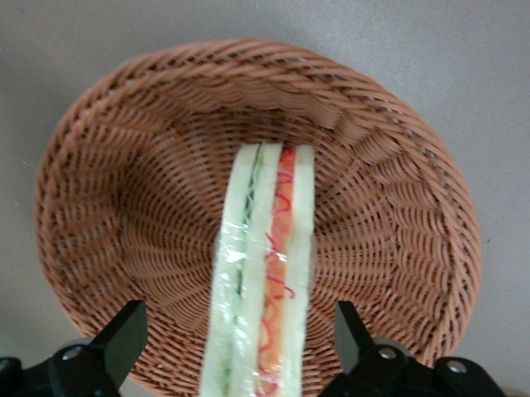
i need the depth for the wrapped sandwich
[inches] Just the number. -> 6.5
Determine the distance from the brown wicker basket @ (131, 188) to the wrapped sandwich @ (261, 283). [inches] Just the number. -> 5.4
